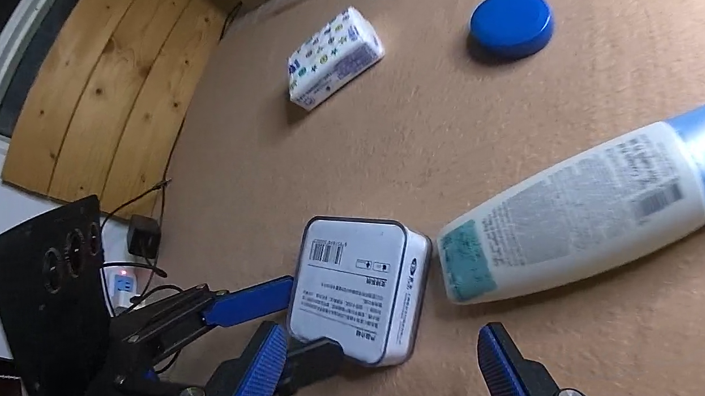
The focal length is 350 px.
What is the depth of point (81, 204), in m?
0.12
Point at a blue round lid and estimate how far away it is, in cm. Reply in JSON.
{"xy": [511, 24], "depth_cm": 15.9}
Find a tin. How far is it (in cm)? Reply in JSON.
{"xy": [345, 287], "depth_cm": 16.3}
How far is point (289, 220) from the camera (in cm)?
24.7
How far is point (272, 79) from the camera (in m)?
0.32
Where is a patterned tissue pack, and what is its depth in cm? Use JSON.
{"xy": [333, 59], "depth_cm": 22.1}
